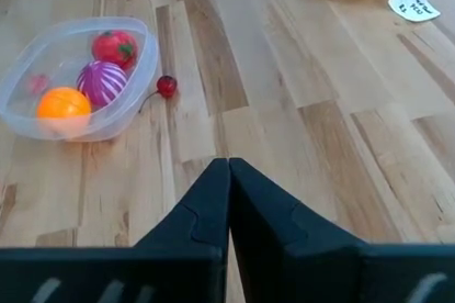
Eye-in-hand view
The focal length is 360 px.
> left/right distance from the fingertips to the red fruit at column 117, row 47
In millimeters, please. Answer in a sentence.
Centering the tool tip on the red fruit at column 117, row 47 calls for a sideways translation of 104 mm to the left.
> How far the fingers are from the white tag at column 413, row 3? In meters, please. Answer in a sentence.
The white tag at column 413, row 3 sits 0.427 m from the gripper's fingertips.
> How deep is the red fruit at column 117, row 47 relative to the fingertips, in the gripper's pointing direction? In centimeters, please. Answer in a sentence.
Along the gripper's pointing direction, the red fruit at column 117, row 47 lies ahead of the fingertips by 32.1 cm.
